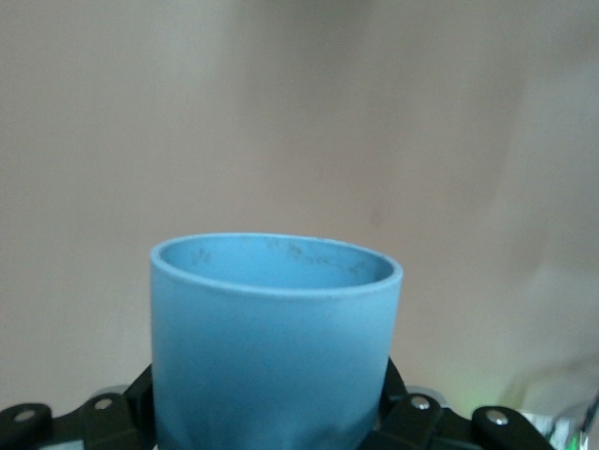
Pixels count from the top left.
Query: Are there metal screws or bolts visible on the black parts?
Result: Yes, on both sides.
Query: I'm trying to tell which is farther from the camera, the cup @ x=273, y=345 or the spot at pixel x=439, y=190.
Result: the spot at pixel x=439, y=190
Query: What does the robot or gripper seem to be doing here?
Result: It seems to be gripping or holding a blue cup-like container.
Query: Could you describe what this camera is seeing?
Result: A light blue, cup-like container with some dark smudges inside its rim fills the lower middle of the view, with black gripper parts on both sides of it. Behind it is a plain, greyish-beige surface with soft shadows, and there is a small green glow near the bottom right corner.
